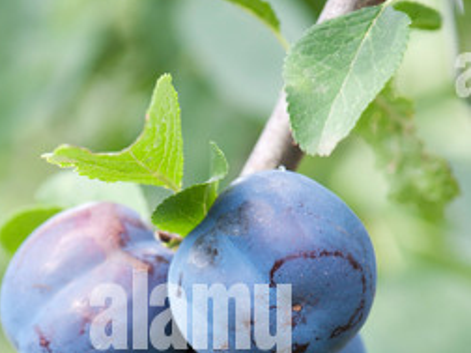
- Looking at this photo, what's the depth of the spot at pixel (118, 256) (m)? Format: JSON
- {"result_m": 0.342}
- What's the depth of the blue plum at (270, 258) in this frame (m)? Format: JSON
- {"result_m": 0.309}
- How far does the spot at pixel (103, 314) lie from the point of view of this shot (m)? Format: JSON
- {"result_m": 0.336}
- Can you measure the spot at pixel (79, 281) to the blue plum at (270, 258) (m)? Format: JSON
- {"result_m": 0.051}
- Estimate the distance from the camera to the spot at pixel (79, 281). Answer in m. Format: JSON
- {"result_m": 0.340}
